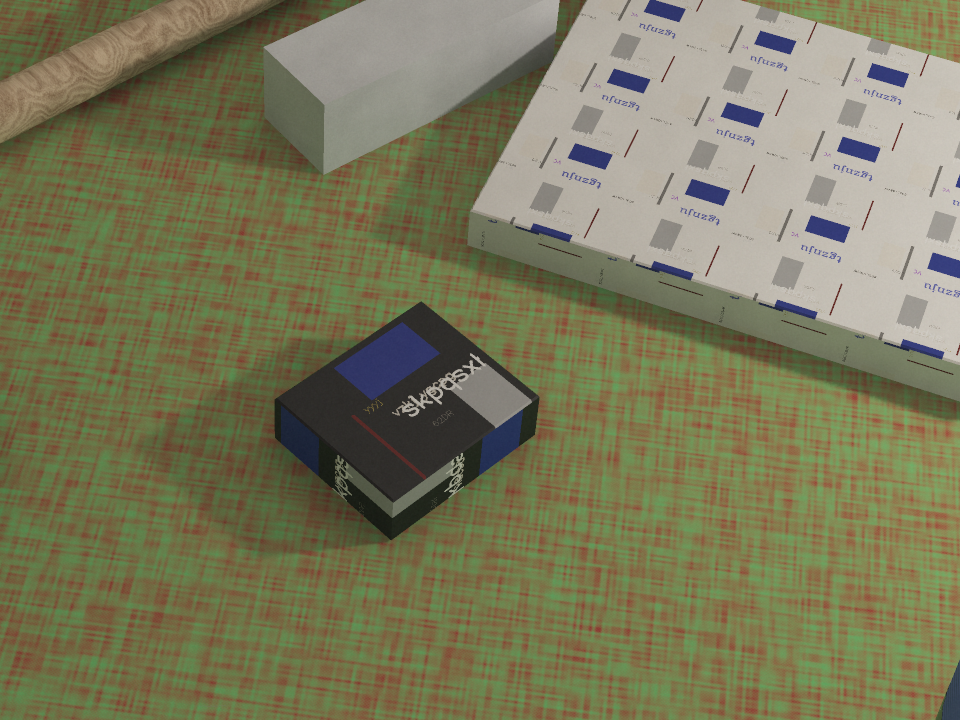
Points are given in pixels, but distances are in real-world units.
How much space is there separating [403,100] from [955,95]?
25.7cm

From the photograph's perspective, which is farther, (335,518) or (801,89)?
(801,89)

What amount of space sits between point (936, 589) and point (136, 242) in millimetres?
372

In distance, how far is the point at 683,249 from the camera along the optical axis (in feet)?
3.17

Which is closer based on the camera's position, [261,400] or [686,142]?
[261,400]

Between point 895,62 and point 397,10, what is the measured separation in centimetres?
23.6

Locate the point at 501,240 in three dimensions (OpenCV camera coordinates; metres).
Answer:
(0.009, -0.052, 0.982)

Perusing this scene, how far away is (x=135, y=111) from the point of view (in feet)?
3.40

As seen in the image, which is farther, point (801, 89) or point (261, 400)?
point (801, 89)

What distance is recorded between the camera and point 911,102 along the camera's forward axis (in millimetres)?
1039

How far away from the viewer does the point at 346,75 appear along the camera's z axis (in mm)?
998

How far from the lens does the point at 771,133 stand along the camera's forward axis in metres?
1.02

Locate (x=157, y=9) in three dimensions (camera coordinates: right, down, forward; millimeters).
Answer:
(-150, -163, 1045)

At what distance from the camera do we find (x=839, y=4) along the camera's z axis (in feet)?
3.67

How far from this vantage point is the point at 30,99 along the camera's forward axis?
1.01 meters

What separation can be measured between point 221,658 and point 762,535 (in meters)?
0.22

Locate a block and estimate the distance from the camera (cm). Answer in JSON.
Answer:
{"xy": [397, 69], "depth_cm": 100.2}

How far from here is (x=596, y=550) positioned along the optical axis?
0.89 metres
